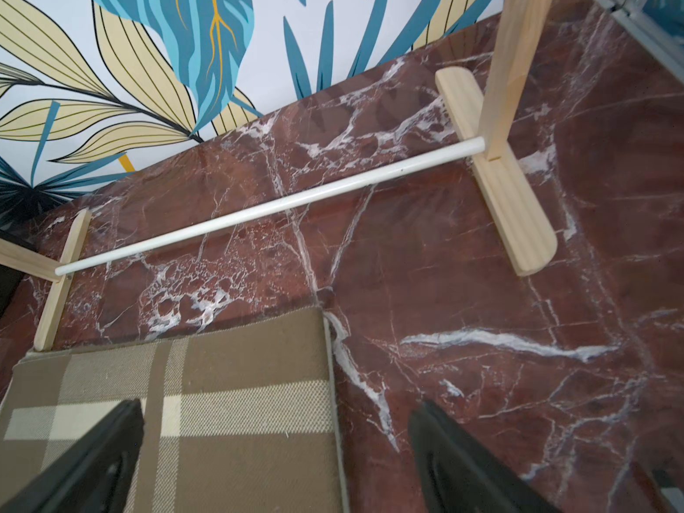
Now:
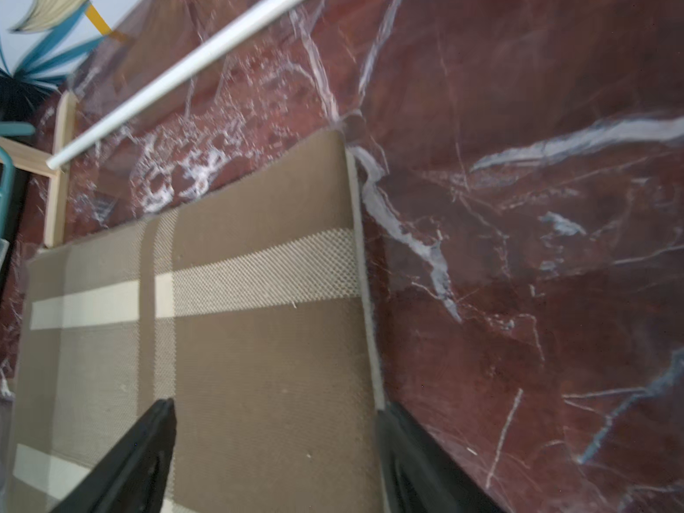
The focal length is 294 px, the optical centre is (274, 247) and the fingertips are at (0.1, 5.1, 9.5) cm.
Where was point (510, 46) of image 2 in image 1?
[417, 270]
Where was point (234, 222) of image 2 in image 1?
[240, 359]
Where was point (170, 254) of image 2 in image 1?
[180, 378]
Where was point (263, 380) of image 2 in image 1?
[259, 498]
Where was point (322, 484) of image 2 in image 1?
out of view
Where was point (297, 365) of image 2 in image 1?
[287, 486]
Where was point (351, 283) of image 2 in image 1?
[328, 421]
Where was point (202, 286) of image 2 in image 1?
[208, 411]
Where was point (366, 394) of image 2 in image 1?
[338, 509]
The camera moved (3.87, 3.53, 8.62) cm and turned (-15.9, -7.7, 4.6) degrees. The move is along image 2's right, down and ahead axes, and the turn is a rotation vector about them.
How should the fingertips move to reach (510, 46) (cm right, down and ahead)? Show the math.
Same point in image 1: (417, 270)
Lens distortion: small, but non-square pixels can throw off triangulation
Estimated depth ≈ 15.3 cm
Right of the camera ≈ 12.3 cm
Down from the camera ≈ -9.7 cm
Offset = (right, down, depth) - fingertips = (12.3, -9.7, 15.3) - (0.1, 5.1, 9.5) = (12.2, -14.8, 5.8) cm
Is that point where the fingertips would close? no
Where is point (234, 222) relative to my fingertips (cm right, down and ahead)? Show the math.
Same point in image 1: (240, 359)
Lens distortion: small
Corrected for the turn = (240, 359) rotated by (15.9, 7.7, -4.6) degrees = (286, 273)
Shift in x = 286 - 234 = 52 px
Pixels from centre = 286 - 274 = 12 px
Depth = (focal length * move right - pixels from centre * move ahead) / shift = (294 * 3.87 - 12 * 8.62) / 52 = (1137.78 - 103.44) / 52 = 1034.34 / 52 = 19.9 cm
Right of the camera = (x - centre x) * depth / focal length = (234 - 274) * 19.9 / 294 = -2.7 cm
Down from the camera = (y - centre y) * depth / focal length = (222 - 247) * 19.9 / 294 = -1.7 cm
Offset = (right, down, depth) - fingertips = (-2.7, -1.7, 19.9) - (0.1, 5.1, 9.5) = (-2.8, -6.8, 10.4) cm
Is that point where the fingertips would close? no
